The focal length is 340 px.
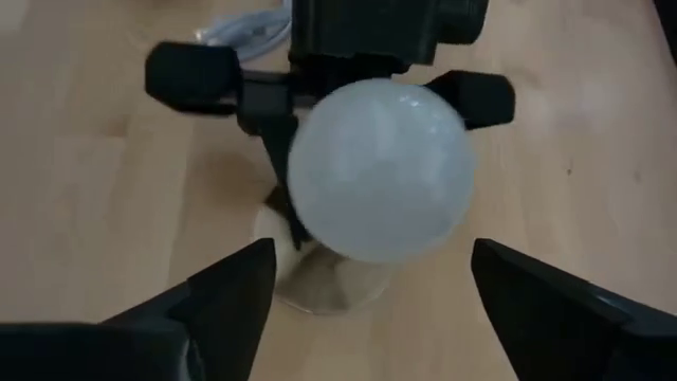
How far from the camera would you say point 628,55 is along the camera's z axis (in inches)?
13.95

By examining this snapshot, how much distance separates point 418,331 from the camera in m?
0.230

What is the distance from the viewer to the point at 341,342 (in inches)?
8.62

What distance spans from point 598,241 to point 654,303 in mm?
62

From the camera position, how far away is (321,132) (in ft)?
0.335

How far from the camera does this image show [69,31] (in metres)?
0.246

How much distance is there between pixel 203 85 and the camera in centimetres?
15.3

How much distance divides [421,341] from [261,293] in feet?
0.561

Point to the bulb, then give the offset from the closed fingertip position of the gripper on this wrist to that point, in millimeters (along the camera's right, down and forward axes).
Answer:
[378, 168], offset (0, -25, -13)

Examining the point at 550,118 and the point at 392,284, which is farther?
the point at 550,118

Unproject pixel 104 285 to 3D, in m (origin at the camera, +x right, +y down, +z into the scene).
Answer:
(-0.140, 0.055, 0.203)

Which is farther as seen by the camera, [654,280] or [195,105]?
[654,280]

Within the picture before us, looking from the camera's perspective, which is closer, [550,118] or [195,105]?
[195,105]

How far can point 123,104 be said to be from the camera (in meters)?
0.238

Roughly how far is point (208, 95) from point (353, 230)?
0.312ft

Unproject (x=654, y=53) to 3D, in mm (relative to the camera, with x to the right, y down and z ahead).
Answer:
(331, -146, 363)

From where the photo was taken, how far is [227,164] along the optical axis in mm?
239
